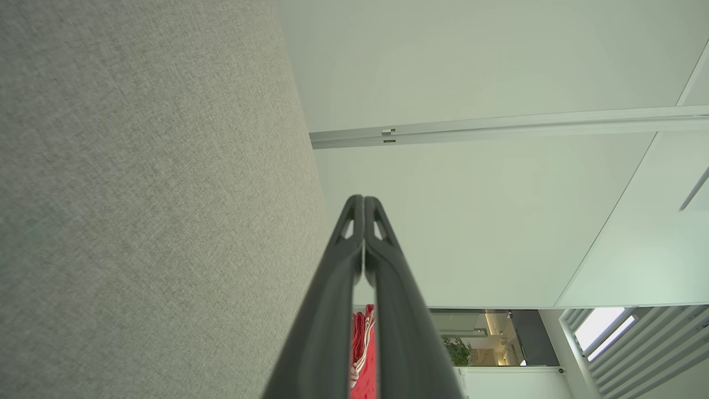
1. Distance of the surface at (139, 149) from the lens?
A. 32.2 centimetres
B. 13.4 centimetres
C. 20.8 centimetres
B
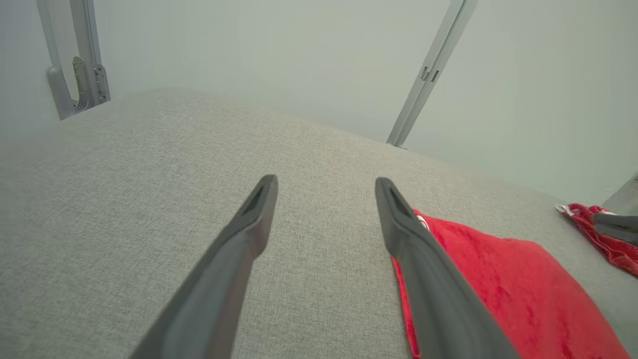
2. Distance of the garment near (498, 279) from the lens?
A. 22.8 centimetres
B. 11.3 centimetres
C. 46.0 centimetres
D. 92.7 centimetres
A
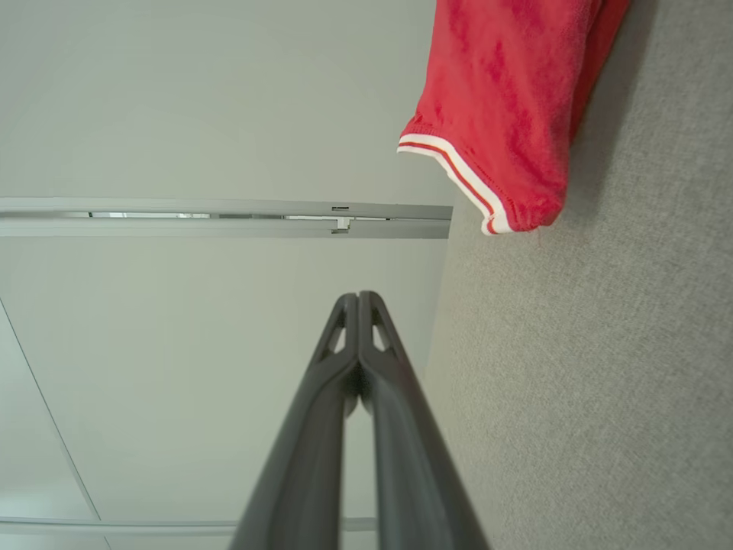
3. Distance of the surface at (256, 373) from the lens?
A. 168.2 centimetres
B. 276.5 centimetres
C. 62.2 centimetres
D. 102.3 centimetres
C
